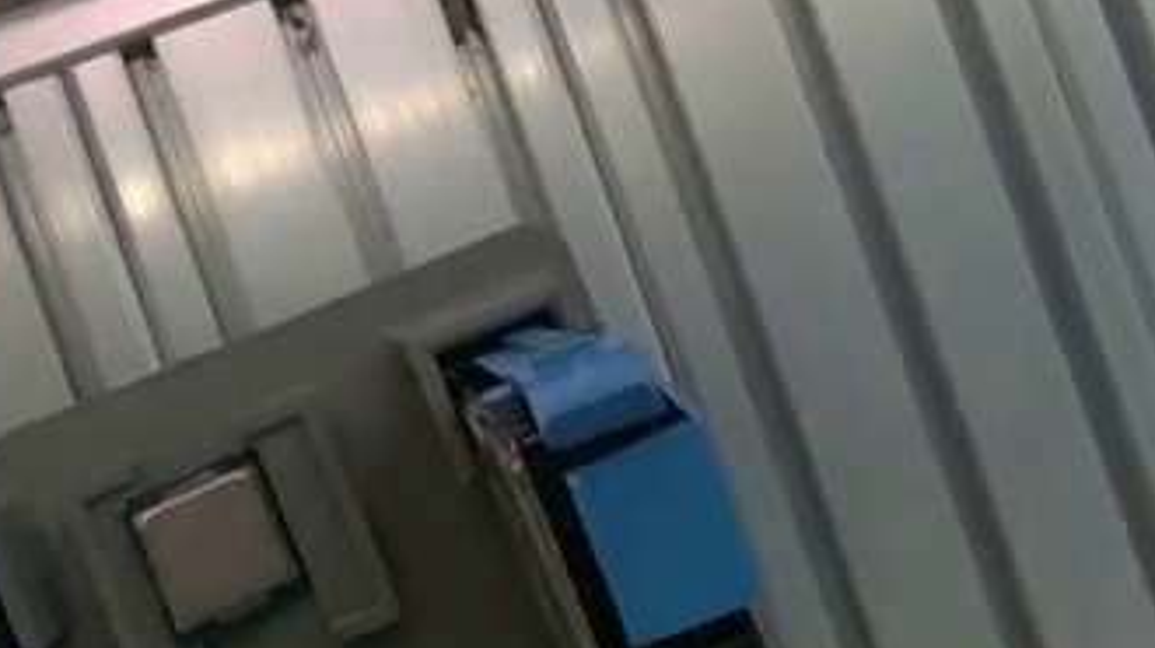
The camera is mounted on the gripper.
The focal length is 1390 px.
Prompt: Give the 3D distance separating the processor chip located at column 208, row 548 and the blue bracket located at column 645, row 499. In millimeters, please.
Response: The distance separating the processor chip located at column 208, row 548 and the blue bracket located at column 645, row 499 is roughly 163 millimeters.

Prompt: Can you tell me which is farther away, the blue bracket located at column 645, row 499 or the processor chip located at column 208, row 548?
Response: Depth comparison of the blue bracket located at column 645, row 499 and the processor chip located at column 208, row 548: the farther is the processor chip.

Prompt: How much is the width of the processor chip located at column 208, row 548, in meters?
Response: In reality, the processor chip located at column 208, row 548 is 0.032 meters wide.

